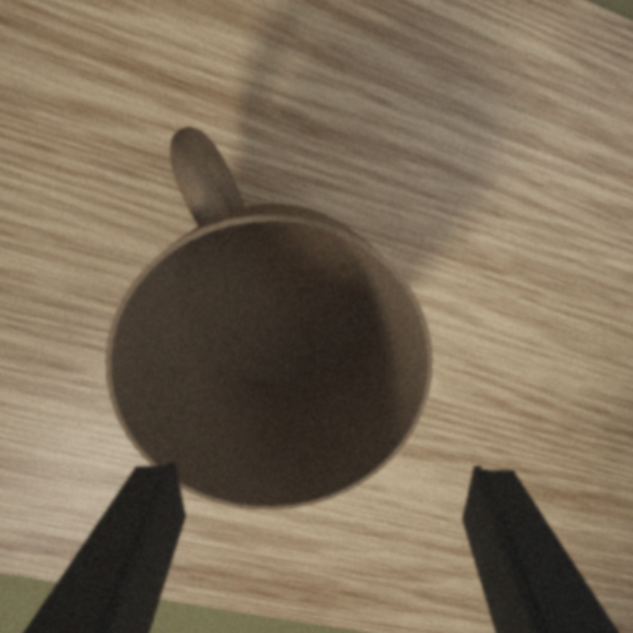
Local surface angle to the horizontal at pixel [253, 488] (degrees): 90
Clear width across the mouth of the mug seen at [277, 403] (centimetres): 9.1
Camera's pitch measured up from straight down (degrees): 20
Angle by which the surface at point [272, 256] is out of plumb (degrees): 90
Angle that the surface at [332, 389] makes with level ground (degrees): 82
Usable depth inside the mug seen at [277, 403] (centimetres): 7.4
